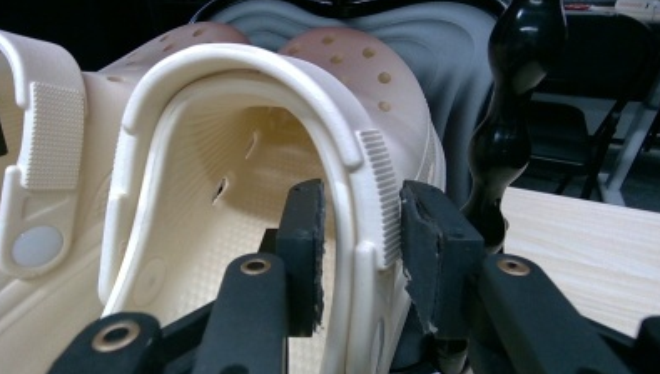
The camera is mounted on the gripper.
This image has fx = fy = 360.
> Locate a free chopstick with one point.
not found
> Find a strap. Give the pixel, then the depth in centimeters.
(378, 194), 9.3cm
